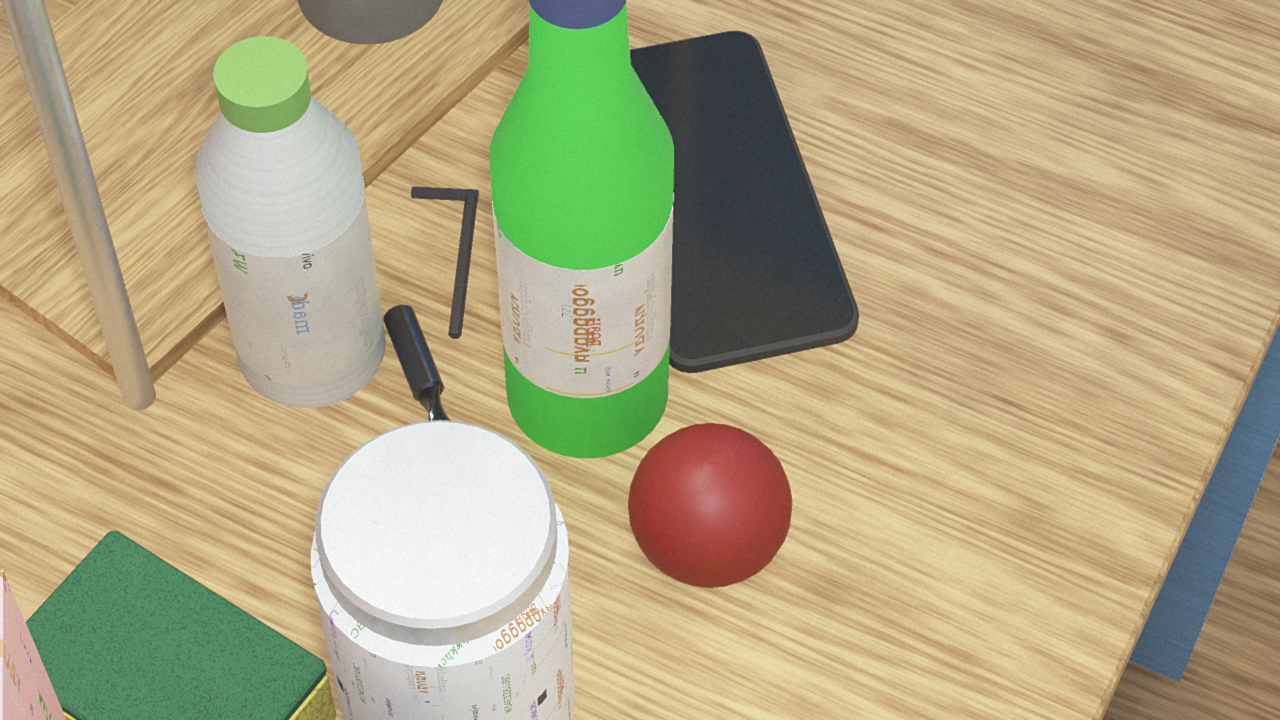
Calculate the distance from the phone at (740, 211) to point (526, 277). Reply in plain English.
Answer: ~0.158 m
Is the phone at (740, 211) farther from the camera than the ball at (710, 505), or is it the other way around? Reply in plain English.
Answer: That would be the phone.
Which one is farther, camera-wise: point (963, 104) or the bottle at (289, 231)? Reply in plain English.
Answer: Point (963, 104) is further away.
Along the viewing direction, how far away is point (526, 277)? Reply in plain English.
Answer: I'd estimate 0.816 m.
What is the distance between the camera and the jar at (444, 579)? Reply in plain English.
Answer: About 0.723 m from the camera.
